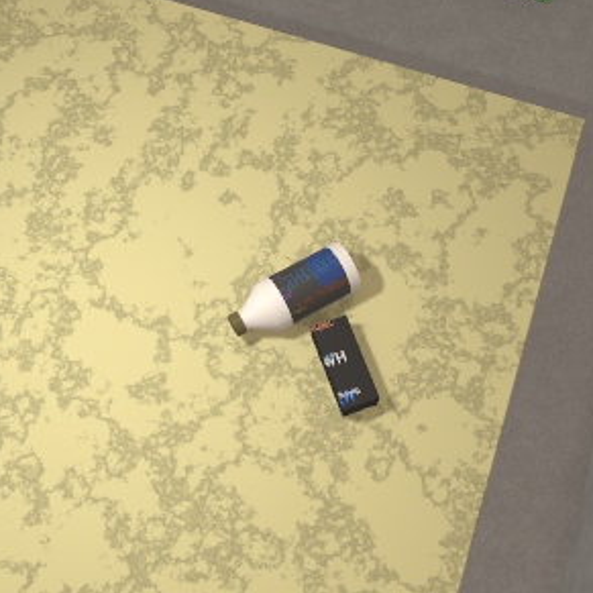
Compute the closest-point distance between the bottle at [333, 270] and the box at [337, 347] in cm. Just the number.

1.5

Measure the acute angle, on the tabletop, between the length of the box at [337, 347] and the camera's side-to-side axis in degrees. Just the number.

70

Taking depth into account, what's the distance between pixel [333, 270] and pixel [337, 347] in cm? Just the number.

9.7

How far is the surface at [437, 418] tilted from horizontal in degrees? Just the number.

0

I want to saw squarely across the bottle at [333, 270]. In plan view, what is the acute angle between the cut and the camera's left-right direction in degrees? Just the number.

61

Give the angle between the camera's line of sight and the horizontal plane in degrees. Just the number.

68

